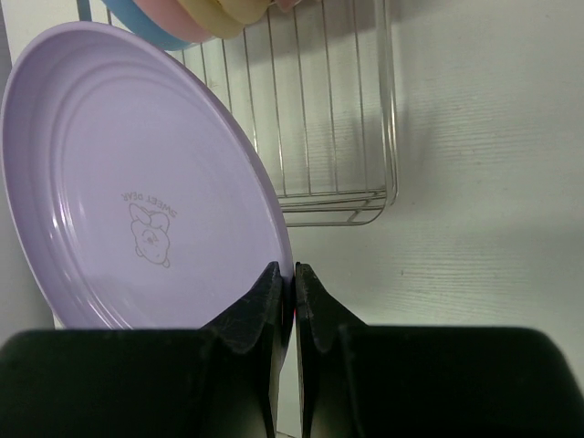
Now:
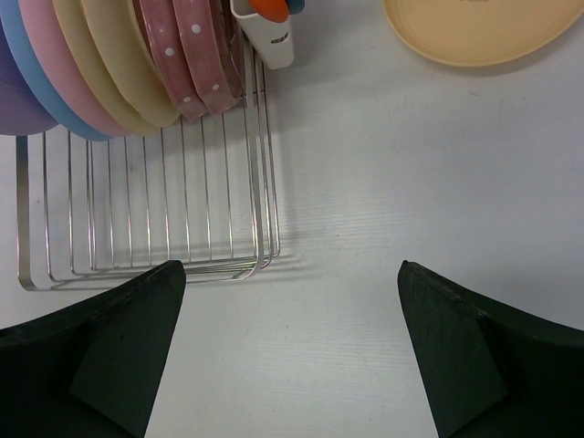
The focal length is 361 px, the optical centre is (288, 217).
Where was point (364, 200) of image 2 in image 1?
[524, 114]
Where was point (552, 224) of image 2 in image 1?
out of view
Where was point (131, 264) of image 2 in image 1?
hidden
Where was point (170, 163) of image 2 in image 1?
[256, 75]
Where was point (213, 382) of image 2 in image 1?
hidden
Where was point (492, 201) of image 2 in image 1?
out of view
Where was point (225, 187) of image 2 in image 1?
[326, 102]
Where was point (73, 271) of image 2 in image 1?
hidden
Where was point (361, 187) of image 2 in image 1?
[522, 95]
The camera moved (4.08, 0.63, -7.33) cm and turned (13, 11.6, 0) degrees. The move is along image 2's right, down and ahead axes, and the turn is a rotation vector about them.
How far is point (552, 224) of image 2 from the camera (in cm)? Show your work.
Match in image 1: out of view, so can't triangulate
Depth ≈ 33.4 cm
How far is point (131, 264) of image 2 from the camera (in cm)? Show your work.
Match in image 1: hidden, so can't triangulate
Depth ≈ 49.0 cm
